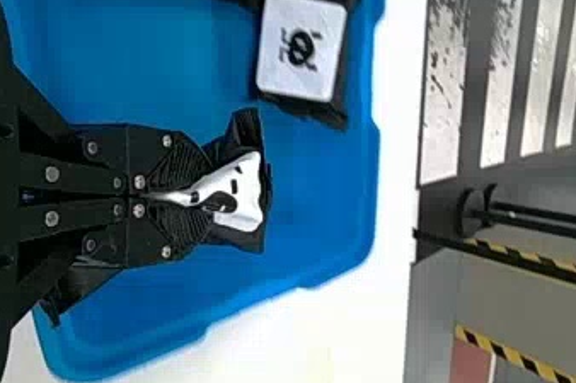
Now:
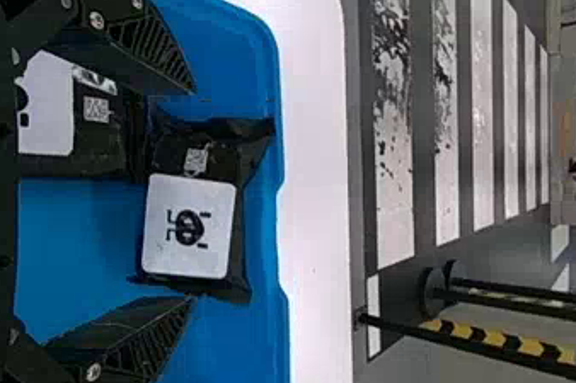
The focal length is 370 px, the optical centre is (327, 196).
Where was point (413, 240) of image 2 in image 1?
[457, 160]
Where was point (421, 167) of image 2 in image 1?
[473, 84]
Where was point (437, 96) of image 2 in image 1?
[498, 4]
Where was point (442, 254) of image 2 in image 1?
[485, 176]
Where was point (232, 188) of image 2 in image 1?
[342, 10]
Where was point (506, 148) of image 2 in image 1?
[569, 71]
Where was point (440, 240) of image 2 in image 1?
[484, 162]
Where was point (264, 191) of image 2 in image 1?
[366, 24]
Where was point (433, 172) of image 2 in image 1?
[485, 90]
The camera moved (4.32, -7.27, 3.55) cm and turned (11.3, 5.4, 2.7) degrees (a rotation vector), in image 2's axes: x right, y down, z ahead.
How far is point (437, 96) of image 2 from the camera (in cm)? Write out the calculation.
Match in image 1: (498, 4)
Lens distortion: small
With the camera's turn undone = (498, 4) rotated by (-11.3, -5.4, -2.7) degrees = (440, 88)
Shift in y = 88 − 96 = -8 px, too small to triangulate
Depth by eye ≈ 245.7 cm
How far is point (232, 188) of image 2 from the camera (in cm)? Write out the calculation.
Match in image 1: (342, 10)
Lens distortion: small
With the camera's turn undone = (342, 10) rotated by (-11.3, -5.4, -2.7) degrees = (301, 94)
Shift in y = 94 − 188 = -94 px
Pixels from centre = 94 − 196 = -102 px
Depth = (focal length × move down − pixels from centre × move ahead) / shift = (370 × (-7.27) − (-102) × 3.55) / (-94) = (-2689.9 − (-362.1)) / (-94) = -2327.8 / (-94) = 24.8 cm
